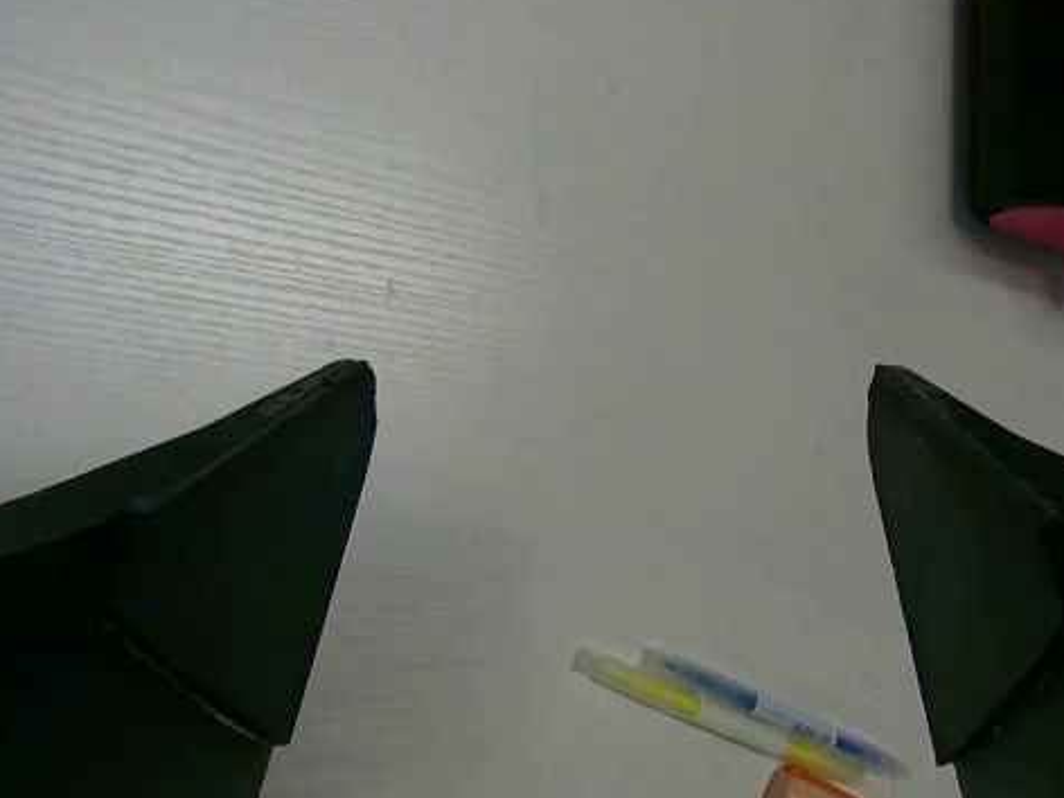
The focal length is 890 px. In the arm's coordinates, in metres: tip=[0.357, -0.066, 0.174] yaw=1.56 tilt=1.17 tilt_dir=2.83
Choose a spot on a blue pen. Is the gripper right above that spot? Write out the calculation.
Blue pen: at (733, 693)
Where the gripper would land: (339, 413)
Offset right in the image ≈ 0.160 m
Offset up in the image ≈ -0.105 m
Image right, in the arm's axes = (cos(yaw), sin(yaw)) = (cos(1.56), sin(1.56)) = (0.011, 1.000)
Image up, in the arm's axes = (-sin(yaw), cos(yaw)) = (-1.000, 0.011)
Move = offset right * image right + offset up * image up = 0.160 * (0.011, 1.000) + (-0.105) * (-1.000, 0.011) = (0.107, 0.159) m
New position = tip + move = (0.357, -0.066) + (0.107, 0.159) = (0.464, 0.093) m
Length of the move = sqrt(0.107^2 + 0.159^2) = 0.192 m
Lined up (within 0.02 m)? 0.192 >= 0.02, so no
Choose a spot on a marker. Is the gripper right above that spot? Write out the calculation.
Marker: at (672, 697)
Where the gripper would land: (339, 413)
Offset right in the image ≈ 0.131 m
Offset up in the image ≈ -0.104 m
Image right, in the arm's axes = (cos(yaw), sin(yaw)) = (cos(1.56), sin(1.56)) = (0.011, 1.000)
Image up, in the arm's axes = (-sin(yaw), cos(yaw)) = (-1.000, 0.011)
Move = offset right * image right + offset up * image up = 0.131 * (0.011, 1.000) + (-0.104) * (-1.000, 0.011) = (0.105, 0.130) m
New position = tip + move = (0.357, -0.066) + (0.105, 0.130) = (0.462, 0.064) m
Length of the move = sqrt(0.105^2 + 0.130^2) = 0.167 m
Lined up (within 0.02 m)? 0.167 >= 0.02, so no
